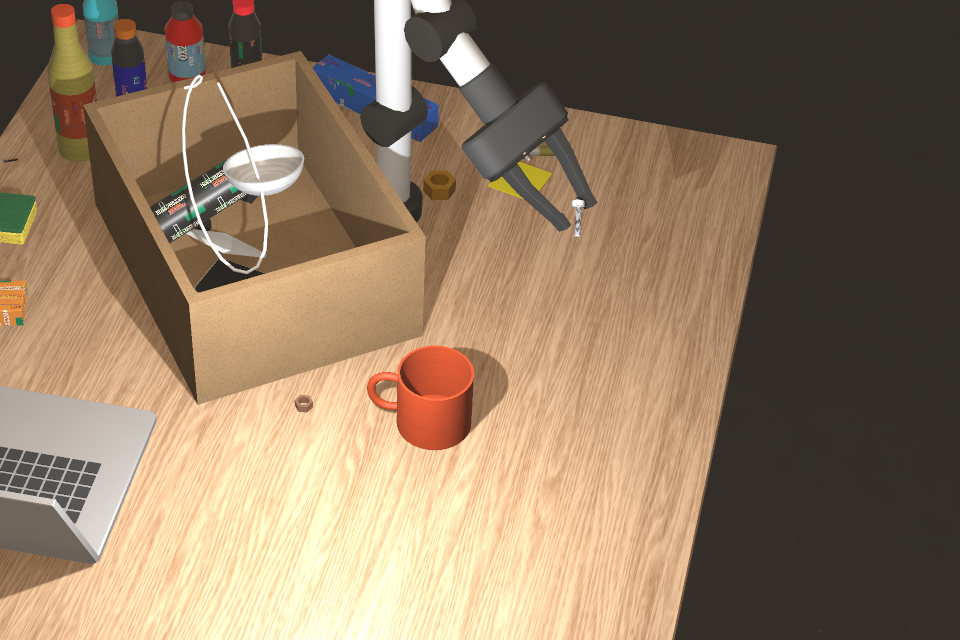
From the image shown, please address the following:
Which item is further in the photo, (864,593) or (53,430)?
(864,593)

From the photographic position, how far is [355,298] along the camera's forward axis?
2.422m

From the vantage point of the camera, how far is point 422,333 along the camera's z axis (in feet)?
8.265

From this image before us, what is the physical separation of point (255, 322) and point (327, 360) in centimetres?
13.6

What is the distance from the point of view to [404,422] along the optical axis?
2.376 m

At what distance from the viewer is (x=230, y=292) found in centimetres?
232.1

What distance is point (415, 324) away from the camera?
250.2 centimetres

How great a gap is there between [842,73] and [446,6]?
1877 mm

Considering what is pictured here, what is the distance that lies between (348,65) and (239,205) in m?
0.301

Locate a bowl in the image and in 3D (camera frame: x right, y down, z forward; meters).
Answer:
(269, 168), at (-0.269, -0.194, 2.551)

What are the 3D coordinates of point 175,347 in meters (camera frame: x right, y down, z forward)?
(-0.374, 0.034, 2.448)

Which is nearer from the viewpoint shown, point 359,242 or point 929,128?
point 359,242

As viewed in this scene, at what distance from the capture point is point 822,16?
4208 millimetres

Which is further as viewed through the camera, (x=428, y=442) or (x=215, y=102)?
(x=215, y=102)

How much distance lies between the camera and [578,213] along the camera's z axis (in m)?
2.437

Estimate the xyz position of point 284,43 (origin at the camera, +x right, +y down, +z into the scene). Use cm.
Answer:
(-39.8, -56.4, 406.5)

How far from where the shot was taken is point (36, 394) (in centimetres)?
240.8

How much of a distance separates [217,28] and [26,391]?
1816 mm
